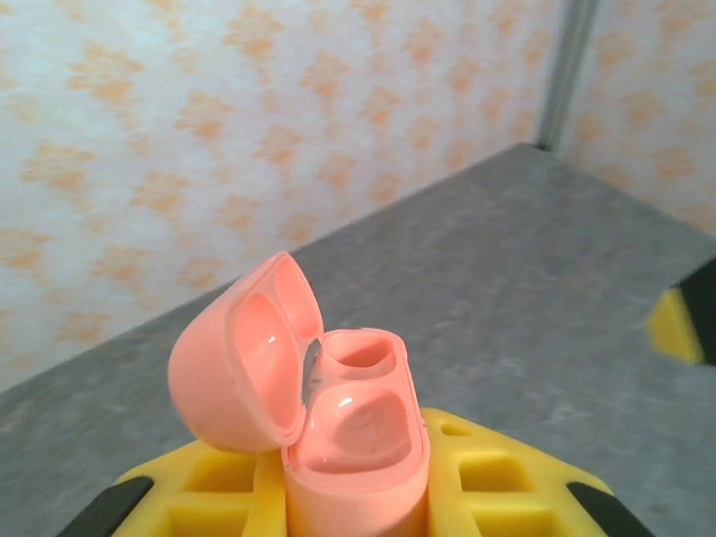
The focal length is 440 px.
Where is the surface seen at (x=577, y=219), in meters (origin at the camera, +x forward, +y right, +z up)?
(0.618, 0.318, 0.070)

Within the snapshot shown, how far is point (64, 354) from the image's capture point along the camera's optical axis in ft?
1.698

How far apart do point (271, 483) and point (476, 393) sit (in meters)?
0.425

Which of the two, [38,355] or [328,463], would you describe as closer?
[328,463]

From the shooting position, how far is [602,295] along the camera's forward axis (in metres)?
0.521

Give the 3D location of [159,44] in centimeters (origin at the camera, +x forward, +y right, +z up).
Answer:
(39.1, -17.3, 20.2)

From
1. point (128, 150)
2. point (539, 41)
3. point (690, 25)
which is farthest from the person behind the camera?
point (539, 41)

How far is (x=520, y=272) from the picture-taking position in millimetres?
558

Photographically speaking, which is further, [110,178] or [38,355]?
[38,355]

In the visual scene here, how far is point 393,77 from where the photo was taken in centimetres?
54.8

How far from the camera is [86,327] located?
0.514 meters

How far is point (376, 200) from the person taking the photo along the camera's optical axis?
65.9 centimetres

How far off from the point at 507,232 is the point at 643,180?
26.2 centimetres

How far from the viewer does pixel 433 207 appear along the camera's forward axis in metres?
0.664

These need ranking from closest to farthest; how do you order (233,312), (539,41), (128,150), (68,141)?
1. (233,312)
2. (68,141)
3. (128,150)
4. (539,41)

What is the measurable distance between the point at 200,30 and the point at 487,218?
433 millimetres

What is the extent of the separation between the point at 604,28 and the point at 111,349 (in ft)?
2.613

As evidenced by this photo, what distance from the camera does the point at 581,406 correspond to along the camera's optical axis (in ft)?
1.411

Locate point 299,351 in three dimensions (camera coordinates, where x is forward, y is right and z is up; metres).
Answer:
(0.078, -0.009, -0.015)

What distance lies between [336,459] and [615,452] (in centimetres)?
43.6

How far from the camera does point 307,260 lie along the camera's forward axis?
0.608 m

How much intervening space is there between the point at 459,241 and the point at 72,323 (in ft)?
1.613

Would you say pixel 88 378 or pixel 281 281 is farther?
pixel 88 378
